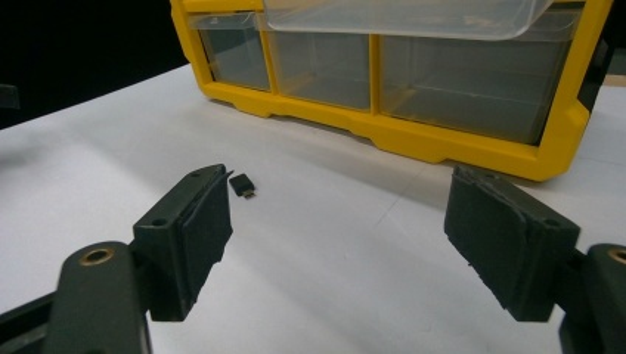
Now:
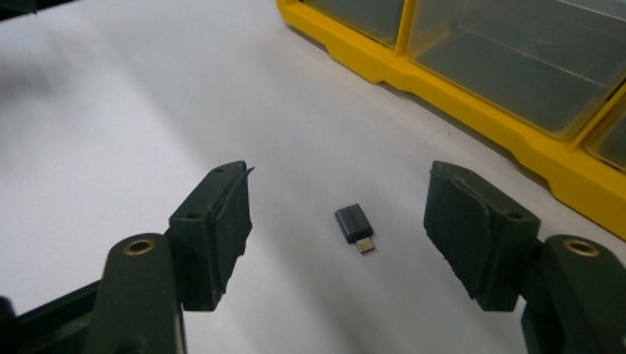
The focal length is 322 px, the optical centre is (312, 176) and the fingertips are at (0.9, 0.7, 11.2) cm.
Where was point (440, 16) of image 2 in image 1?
[300, 70]
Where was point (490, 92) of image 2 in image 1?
[327, 97]
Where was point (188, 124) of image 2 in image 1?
[134, 163]
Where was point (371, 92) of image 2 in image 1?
[265, 123]
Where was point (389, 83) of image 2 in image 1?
[274, 113]
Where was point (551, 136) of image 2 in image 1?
[361, 111]
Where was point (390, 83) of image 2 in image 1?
[274, 113]
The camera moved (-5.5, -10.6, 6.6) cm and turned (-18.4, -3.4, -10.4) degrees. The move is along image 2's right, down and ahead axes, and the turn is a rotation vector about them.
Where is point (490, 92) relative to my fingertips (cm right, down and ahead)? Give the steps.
Same point in image 1: (327, 97)
Lens distortion: small
Corrected for the turn = (327, 97) rotated by (18.4, 3.4, 10.4) degrees = (376, -20)
Disparity in x = 376 - 490 = -114 px
Pixels from centre = 376 - 312 = 64 px
Depth = (focal length × move right - pixels from centre × move ahead) / disparity = (322 × (-5.5) - 64 × 6.6) / (-114) = (-1771 - 422.4) / (-114) = -2193.4 / (-114) = 19.2 cm
Right of the camera = (x - centre x) × depth / focal length = (490 - 312) × 19.2 / 322 = 10.6 cm
Down from the camera = (y - centre y) × depth / focal length = (92 - 176) × 19.2 / 322 = -5.0 cm
From the fingertips = (right, down, depth) - fingertips = (10.6, -5.0, 19.2) - (0.9, 0.7, 11.2) = (9.7, -5.7, 8.0) cm
Between the fingers? no
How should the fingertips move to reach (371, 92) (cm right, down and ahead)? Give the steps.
Same point in image 1: (265, 123)
Lens distortion: small
Corrected for the turn = (265, 123) rotated by (18.4, 3.4, 10.4) degrees = (302, 1)
Disparity in y = 1 - 92 = -91 px
Pixels from centre = 1 - 176 = -175 px
Depth = (focal length × move down - pixels from centre × move ahead) / disparity = (322 × (-10.6) - (-175) × 6.6) / (-91) = (-3413.2 - (-1155)) / (-91) = -2258.2 / (-91) = 24.8 cm
Right of the camera = (x - centre x) × depth / focal length = (371 - 312) × 24.8 / 322 = 4.5 cm
Down from the camera = (y - centre y) × depth / focal length = (92 - 176) × 24.8 / 322 = -6.5 cm
From the fingertips = (right, down, depth) - fingertips = (4.5, -6.5, 24.8) - (0.9, 0.7, 11.2) = (3.6, -7.2, 13.6) cm
Between the fingers? no
